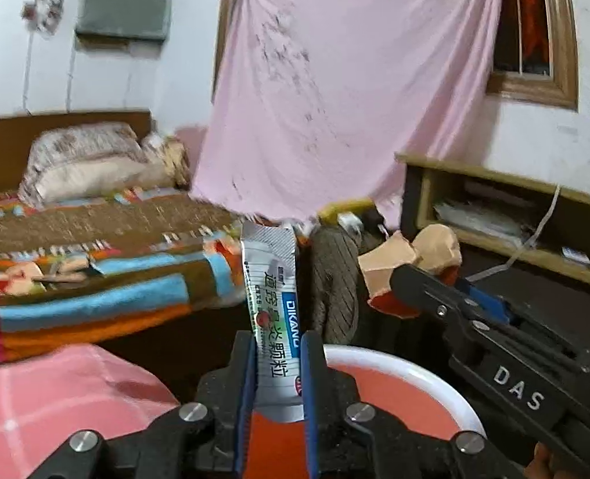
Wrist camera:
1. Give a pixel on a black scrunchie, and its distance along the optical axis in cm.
I don't see a black scrunchie.
